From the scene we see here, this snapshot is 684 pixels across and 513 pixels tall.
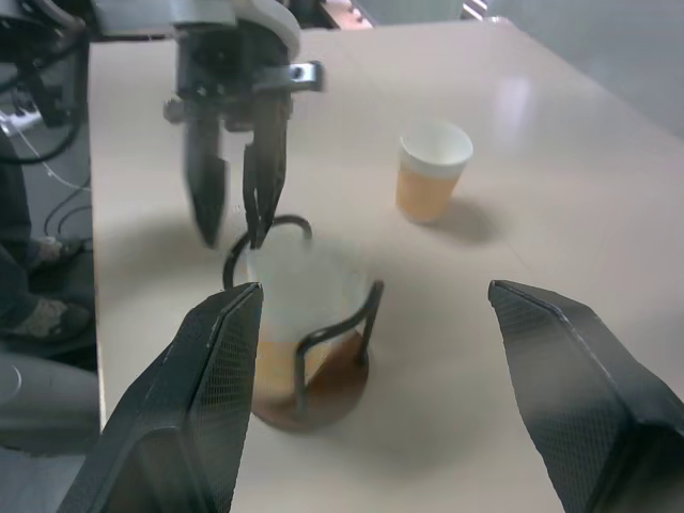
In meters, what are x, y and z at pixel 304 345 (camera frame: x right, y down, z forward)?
(-0.016, 0.044, 0.207)

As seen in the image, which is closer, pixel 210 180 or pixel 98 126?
pixel 210 180

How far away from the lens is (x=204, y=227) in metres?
0.236

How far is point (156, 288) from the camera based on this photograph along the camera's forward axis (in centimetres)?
35.9

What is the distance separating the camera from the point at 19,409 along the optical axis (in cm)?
40.2

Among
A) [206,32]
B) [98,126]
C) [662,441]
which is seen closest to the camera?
[662,441]

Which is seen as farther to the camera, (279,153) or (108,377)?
(108,377)

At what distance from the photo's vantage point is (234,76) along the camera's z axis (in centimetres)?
20.1

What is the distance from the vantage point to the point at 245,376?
0.284 ft

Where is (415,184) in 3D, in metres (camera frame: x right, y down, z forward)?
(0.076, -0.070, 0.406)

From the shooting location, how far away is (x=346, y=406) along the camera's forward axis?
0.305 m

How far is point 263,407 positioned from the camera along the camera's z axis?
0.299 metres

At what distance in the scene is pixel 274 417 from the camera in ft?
0.970

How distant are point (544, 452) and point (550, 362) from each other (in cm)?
1.7

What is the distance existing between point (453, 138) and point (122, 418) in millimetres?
403

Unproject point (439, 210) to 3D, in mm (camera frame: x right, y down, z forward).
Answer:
(106, -48, 433)

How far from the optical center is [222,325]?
0.248 ft

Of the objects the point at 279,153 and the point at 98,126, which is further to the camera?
the point at 98,126

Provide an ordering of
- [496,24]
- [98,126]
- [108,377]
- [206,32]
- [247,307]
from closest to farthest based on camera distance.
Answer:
[247,307] < [206,32] < [108,377] < [98,126] < [496,24]

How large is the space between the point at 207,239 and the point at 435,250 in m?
0.241

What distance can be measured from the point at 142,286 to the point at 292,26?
0.251 meters

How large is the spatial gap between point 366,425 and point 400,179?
0.236 meters

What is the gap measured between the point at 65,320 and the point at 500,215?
109.3 centimetres
